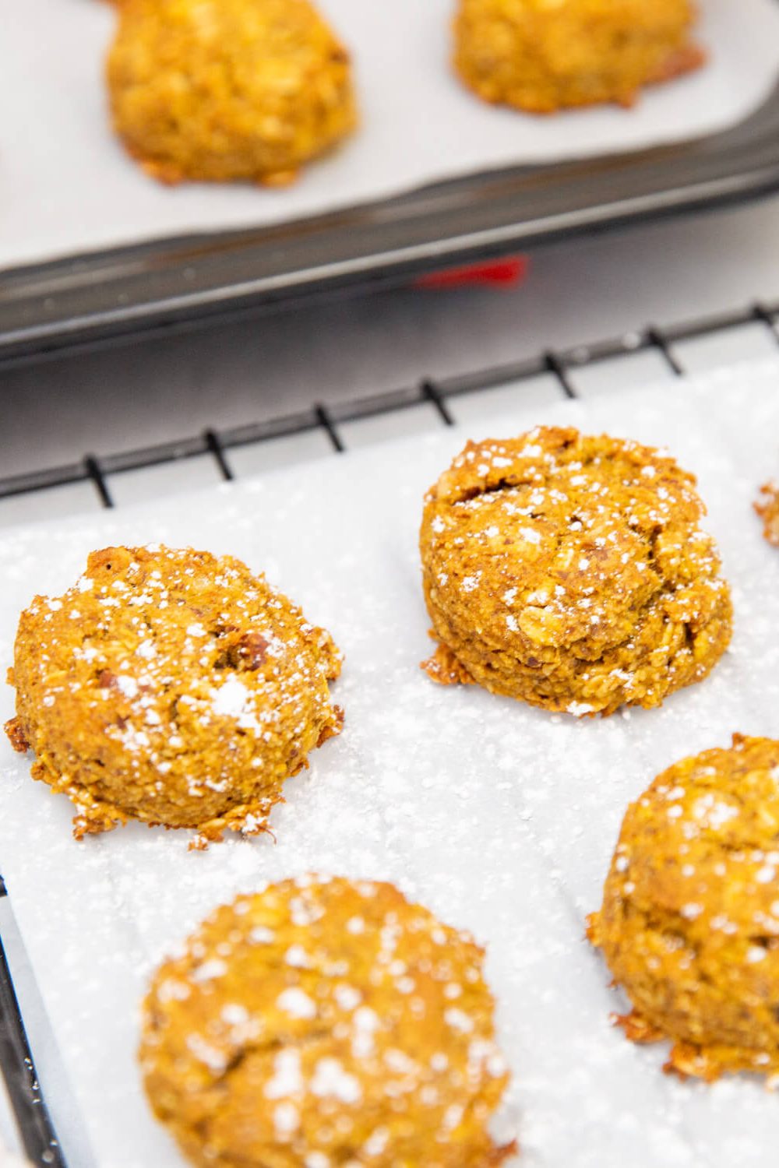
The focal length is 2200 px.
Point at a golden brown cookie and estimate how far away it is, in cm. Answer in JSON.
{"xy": [570, 572], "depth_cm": 37.0}
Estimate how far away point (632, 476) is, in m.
0.388
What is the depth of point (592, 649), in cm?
37.2
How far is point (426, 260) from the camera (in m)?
0.432
